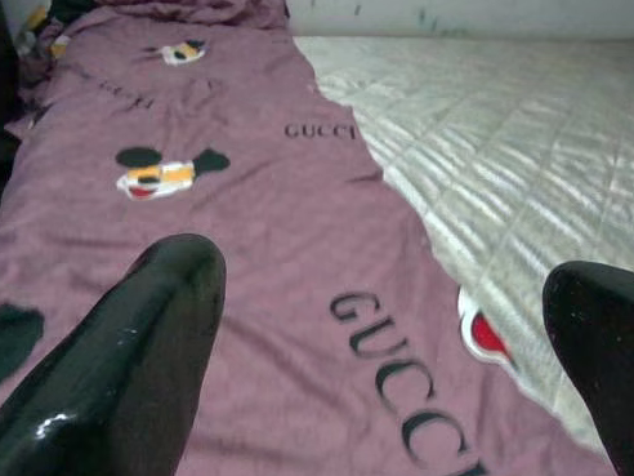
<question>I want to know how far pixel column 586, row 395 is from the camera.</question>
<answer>Along the camera's viewing axis, pixel column 586, row 395 is 0.086 m out.</answer>
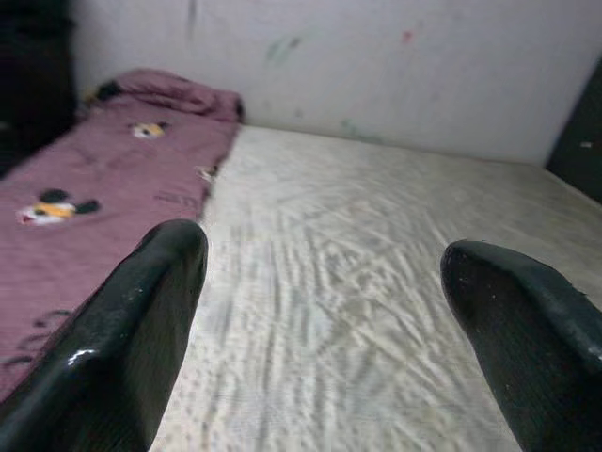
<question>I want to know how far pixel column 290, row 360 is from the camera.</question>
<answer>Along the camera's viewing axis, pixel column 290, row 360 is 0.546 m out.</answer>
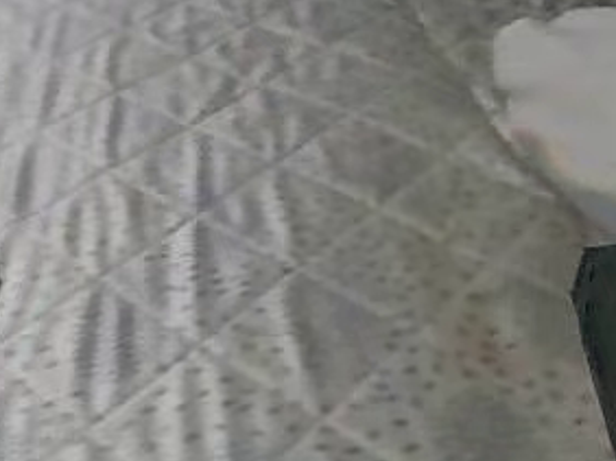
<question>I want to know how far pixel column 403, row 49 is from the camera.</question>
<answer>Along the camera's viewing axis, pixel column 403, row 49 is 0.897 m out.</answer>
